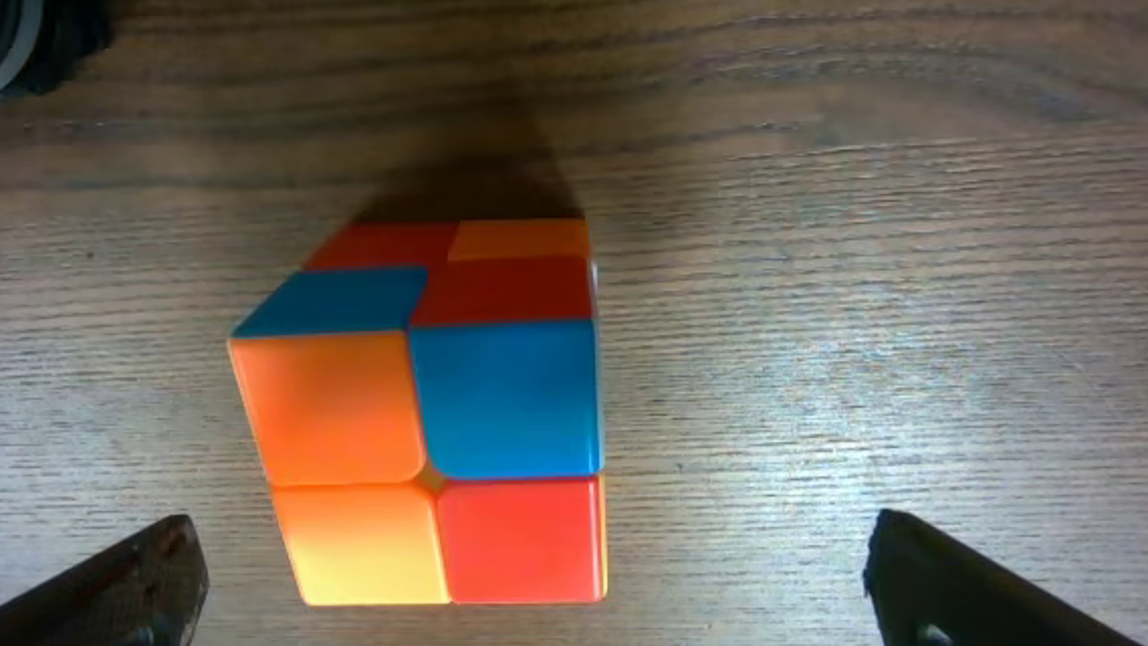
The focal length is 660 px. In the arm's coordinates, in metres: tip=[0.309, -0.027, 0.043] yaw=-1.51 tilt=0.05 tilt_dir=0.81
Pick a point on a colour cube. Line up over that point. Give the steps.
Colour cube: pixel (414, 352)
Spot straight below the gripper: (518, 535)
Gap right in the image: about -0.014 m
Gap up in the image: about 0.030 m
Image right, in the arm's axes = (cos(yaw), sin(yaw)) = (cos(-1.51), sin(-1.51)) = (0.061, -0.998)
Image up, in the arm's axes = (-sin(yaw), cos(yaw)) = (0.998, 0.061)
Move = gap right * image right + gap up * image up = -0.014 * (0.061, -0.998) + 0.030 * (0.998, 0.061) = (0.029, 0.016) m
Target = tip + move = (0.309, -0.027) + (0.029, 0.016) = (0.338, -0.011) m
Distance to move = sqrt(0.029^2 + 0.016^2) = 0.033 m
Lined up before the move (within 0.02 m)? 0.033 >= 0.02, so no
